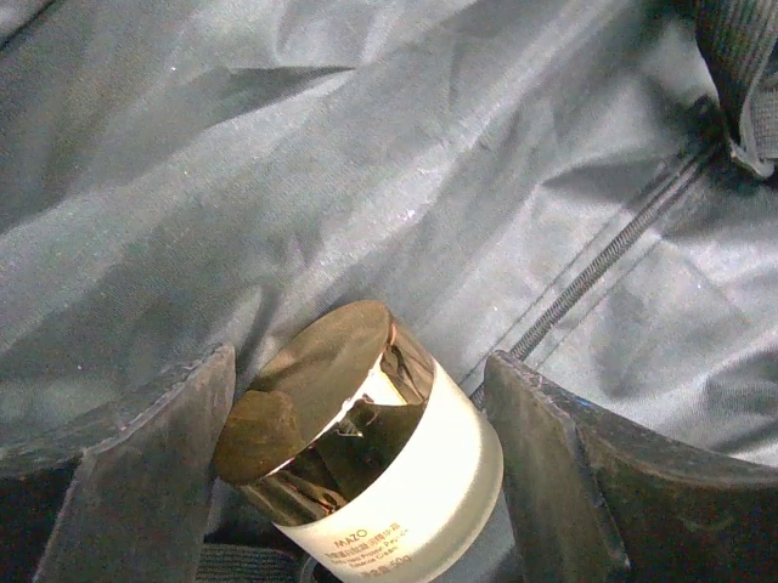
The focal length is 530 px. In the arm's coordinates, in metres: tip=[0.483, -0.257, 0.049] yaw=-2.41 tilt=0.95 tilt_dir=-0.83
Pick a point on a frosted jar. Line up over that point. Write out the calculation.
Frosted jar: pixel (360, 450)
Where the gripper would land: (358, 359)
Offset right in the picture: about 0.002 m
Offset up in the picture: about -0.016 m
Picture right, in the arm's axes = (cos(yaw), sin(yaw)) = (cos(-2.41), sin(-2.41)) = (-0.744, -0.668)
Picture up, in the arm's axes = (-sin(yaw), cos(yaw)) = (0.668, -0.744)
Move = offset right * picture right + offset up * picture up = 0.002 * (-0.744, -0.668) + (-0.016) * (0.668, -0.744) = (-0.012, 0.011) m
Goal = tip + move = (0.483, -0.257) + (-0.012, 0.011) = (0.471, -0.246) m
Distance to move = sqrt((-0.012)^2 + 0.011^2) = 0.016 m
Lined up before the move (within 0.02 m)? 0.016 < 0.02, so yes
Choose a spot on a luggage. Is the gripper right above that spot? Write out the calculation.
Luggage: pixel (579, 175)
Where the gripper would land: (358, 359)
Offset right in the picture: about 0.071 m
Offset up in the picture: about 0.060 m
Picture right, in the arm's axes = (cos(yaw), sin(yaw)) = (cos(-2.41), sin(-2.41)) = (-0.744, -0.668)
Picture up, in the arm's axes = (-sin(yaw), cos(yaw)) = (0.668, -0.744)
Move = offset right * picture right + offset up * picture up = 0.071 * (-0.744, -0.668) + 0.060 * (0.668, -0.744) = (-0.013, -0.092) m
Goal = tip + move = (0.483, -0.257) + (-0.013, -0.092) = (0.470, -0.349) m
Distance to move = sqrt((-0.013)^2 + (-0.092)^2) = 0.093 m
Lined up (within 0.02 m)? 0.093 >= 0.02, so no
